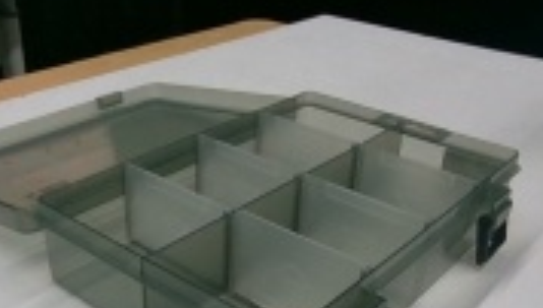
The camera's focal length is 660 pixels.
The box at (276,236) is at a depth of 253 mm.
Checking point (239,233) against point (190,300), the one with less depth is point (190,300).
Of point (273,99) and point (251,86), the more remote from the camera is point (251,86).
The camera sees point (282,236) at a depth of 252 mm.
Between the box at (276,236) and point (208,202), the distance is 35 mm.
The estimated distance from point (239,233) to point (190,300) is 53 mm.
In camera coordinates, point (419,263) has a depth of 265 mm.
